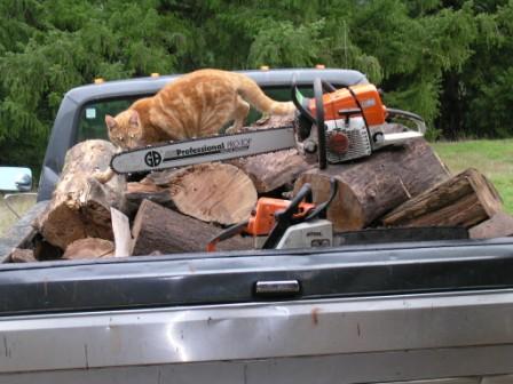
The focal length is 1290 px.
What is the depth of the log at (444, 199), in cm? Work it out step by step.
Edge pixels: (386, 227), (483, 174)
Actual size ≈ 36.2 cm
Size in the image = √((483 - 386)² + (227 - 174)²) = 111 px
Distance = focal length · actual size / size in the image = 1290 · 36.2 / 111 = 420.7 cm
